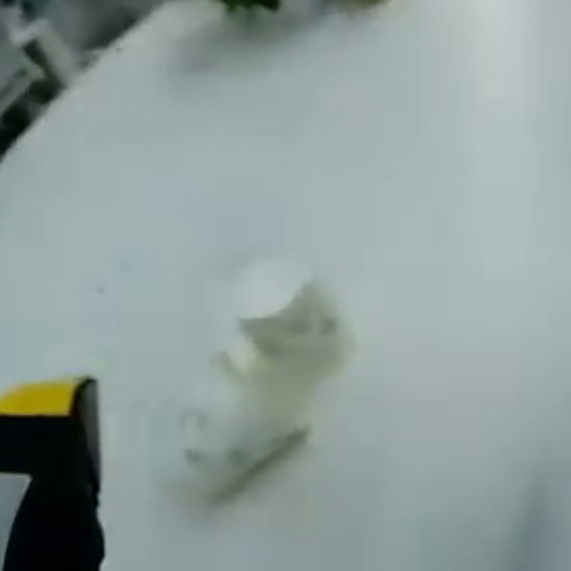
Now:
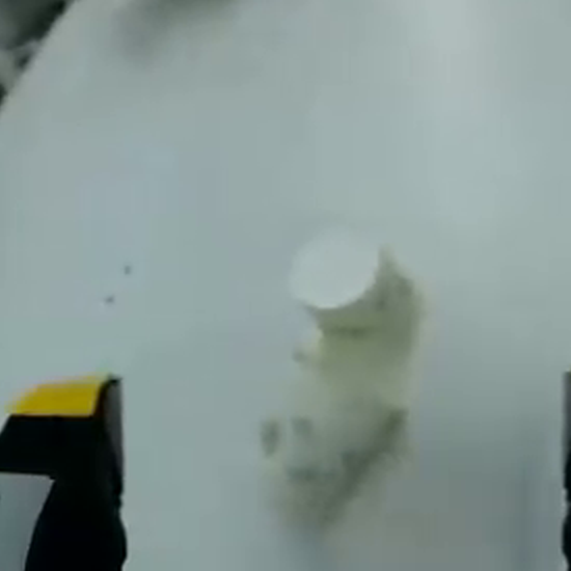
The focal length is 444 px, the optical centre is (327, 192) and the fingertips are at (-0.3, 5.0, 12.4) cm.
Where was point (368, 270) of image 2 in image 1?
[289, 294]
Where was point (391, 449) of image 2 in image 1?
[292, 457]
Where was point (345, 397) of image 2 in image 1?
[246, 397]
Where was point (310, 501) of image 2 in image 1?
[196, 481]
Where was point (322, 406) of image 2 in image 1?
[221, 403]
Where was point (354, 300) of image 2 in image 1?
[269, 316]
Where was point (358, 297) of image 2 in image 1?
[273, 315]
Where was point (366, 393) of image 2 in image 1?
[270, 403]
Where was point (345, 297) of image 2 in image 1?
[264, 313]
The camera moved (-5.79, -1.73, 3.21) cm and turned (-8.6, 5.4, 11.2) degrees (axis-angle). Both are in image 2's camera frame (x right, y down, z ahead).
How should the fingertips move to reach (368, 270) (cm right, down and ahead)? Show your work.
Same point in image 1: (289, 294)
Lens distortion: small
Without the rotation = (289, 294) rotated by (8.6, -5.4, -11.2) degrees = (262, 236)
Shift in x = 262 − 368 = -106 px
Pixels from centre = 262 − 327 = -65 px
Depth = (focal length × move right − pixels from centre × move ahead) / shift = (444 × (-5.79) − (-65) × 3.21) / (-106) = (-2570.76 − (-208.65)) / (-106) = -2362.11 / (-106) = 22.3 cm
Right of the camera = (x − centre x) × depth / focal length = (368 − 327) × 22.3 / 444 = 2.1 cm
Down from the camera = (y − centre y) × depth / focal length = (270 − 192) × 22.3 / 444 = 3.9 cm
Offset = (right, down, depth) − fingertips = (2.1, 3.9, 22.3) − (-0.3, 5.0, 12.4) = (2.4, -1.1, 9.9) cm
Between the fingers? no
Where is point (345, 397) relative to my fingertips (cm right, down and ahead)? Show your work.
Same point in image 1: (246, 397)
Lens distortion: large, but it has little effect on this depth
Without the rotation = (246, 397) rotated by (8.6, -5.4, -11.2) degrees = (242, 339)
Shift in x = 242 − 345 = -103 px
Pixels from centre = 242 − 327 = -85 px
Depth = (focal length × move right − pixels from centre × move ahead) / shift = (444 × (-5.79) − (-85) × 3.21) / (-103) = (-2570.76 − (-272.85)) / (-103) = -2297.91 / (-103) = 22.3 cm
Right of the camera ≈ 1.0 cm
Down from the camera ≈ 11.1 cm
Offset = (right, down, depth) − fingertips = (1.0, 11.1, 22.3) − (-0.3, 5.0, 12.4) = (1.3, 6.1, 9.9) cm
Between the fingers? no
